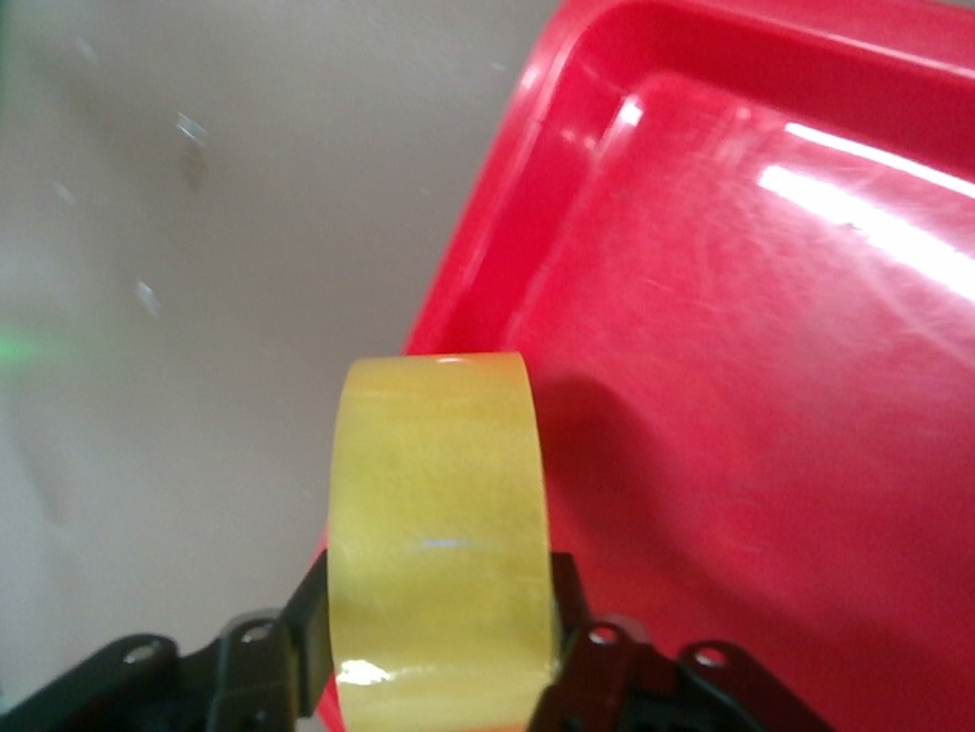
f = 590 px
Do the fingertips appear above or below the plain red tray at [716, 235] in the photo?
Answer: below
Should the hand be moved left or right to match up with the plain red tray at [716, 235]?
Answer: right
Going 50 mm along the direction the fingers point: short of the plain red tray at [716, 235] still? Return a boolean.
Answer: false
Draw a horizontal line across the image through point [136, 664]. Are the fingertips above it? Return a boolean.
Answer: true
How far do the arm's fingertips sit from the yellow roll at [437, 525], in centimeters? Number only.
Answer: 3.2
